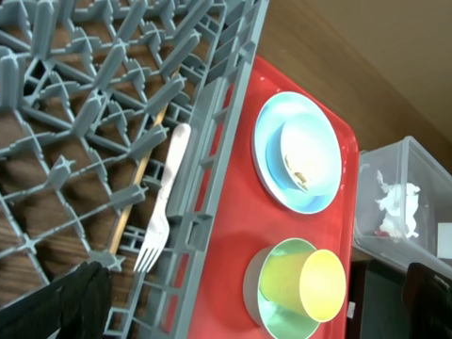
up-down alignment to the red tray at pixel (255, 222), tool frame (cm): down 16.5
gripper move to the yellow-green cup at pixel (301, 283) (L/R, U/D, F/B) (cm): right 4.6, then down 17.3, then forward 16.0
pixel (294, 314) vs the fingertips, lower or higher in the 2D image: lower
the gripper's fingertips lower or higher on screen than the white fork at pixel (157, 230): lower
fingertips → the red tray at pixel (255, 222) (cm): 30.5
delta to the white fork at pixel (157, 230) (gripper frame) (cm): left 9.3, then down 10.4, then forward 16.0
